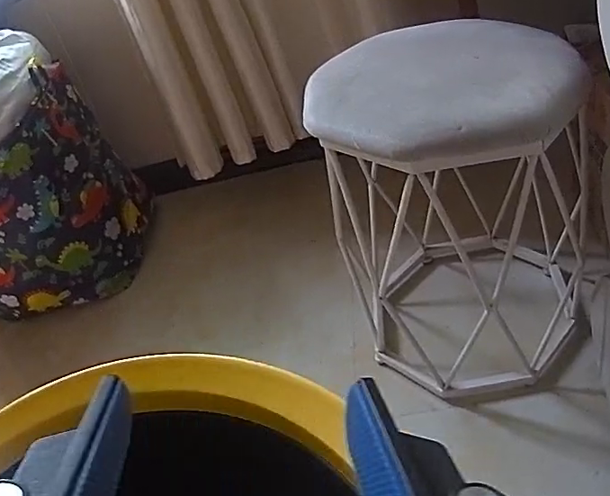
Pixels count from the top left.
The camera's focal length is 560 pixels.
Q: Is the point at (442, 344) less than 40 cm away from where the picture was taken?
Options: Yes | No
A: No
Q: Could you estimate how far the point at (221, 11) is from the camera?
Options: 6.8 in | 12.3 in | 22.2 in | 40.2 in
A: 40.2 in
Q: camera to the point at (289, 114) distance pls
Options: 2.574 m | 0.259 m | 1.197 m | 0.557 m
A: 1.197 m
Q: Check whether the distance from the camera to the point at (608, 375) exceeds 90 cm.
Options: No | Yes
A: No
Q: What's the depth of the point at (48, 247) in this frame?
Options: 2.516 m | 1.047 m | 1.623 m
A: 1.047 m
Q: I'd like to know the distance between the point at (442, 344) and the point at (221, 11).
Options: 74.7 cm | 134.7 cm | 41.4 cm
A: 74.7 cm
